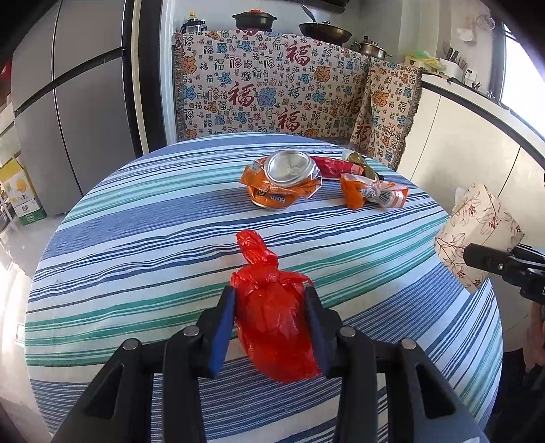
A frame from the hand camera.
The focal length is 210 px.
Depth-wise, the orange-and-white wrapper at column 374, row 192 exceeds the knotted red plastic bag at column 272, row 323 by 15 centimeters.
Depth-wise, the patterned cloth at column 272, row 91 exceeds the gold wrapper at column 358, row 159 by 49 centimeters.
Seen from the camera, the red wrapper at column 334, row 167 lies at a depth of 31 centimeters.
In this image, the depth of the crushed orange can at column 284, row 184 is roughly 21 centimeters.
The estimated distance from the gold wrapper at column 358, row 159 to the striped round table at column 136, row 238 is 34 centimeters.
